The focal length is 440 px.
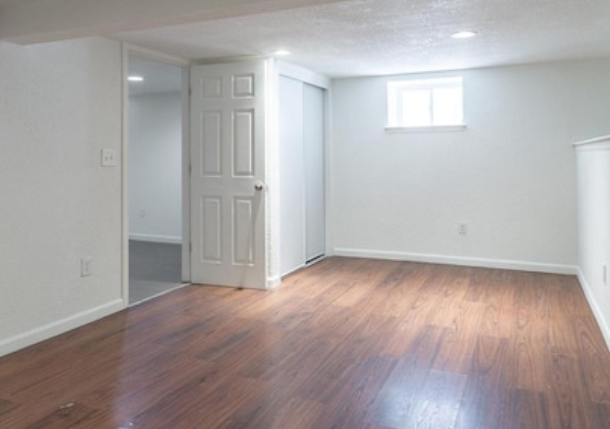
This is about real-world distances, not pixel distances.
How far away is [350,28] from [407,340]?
2.12 meters

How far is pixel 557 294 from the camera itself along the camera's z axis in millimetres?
3611

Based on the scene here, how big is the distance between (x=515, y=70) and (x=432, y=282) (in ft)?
7.52

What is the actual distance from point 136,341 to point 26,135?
1.48 metres

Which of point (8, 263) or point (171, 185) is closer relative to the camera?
point (8, 263)

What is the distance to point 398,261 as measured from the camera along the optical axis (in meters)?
4.91

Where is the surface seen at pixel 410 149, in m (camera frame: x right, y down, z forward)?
(1.19, -0.74, 4.73)

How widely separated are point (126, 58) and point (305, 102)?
1.90 metres

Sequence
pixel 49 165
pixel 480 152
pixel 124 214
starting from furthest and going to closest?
pixel 480 152, pixel 124 214, pixel 49 165

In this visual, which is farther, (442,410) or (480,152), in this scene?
(480,152)

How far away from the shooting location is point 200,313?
3.47 meters

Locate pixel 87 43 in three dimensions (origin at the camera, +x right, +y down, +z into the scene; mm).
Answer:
(-1543, -1230, 3094)

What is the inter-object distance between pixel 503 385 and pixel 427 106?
3.25 m

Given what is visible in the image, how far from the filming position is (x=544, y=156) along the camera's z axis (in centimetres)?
416

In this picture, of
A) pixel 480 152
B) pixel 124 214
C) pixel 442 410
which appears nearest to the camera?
pixel 442 410

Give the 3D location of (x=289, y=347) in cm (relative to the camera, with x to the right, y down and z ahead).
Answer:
(-8, 80, 278)

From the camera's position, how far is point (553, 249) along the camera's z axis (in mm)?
4217

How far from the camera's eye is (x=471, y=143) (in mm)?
4453

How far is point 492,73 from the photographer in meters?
4.27

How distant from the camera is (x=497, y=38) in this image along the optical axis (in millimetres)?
3163

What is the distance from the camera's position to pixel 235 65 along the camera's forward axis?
3.87m

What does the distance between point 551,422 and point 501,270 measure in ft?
8.86

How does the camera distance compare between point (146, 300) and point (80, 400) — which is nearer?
point (80, 400)
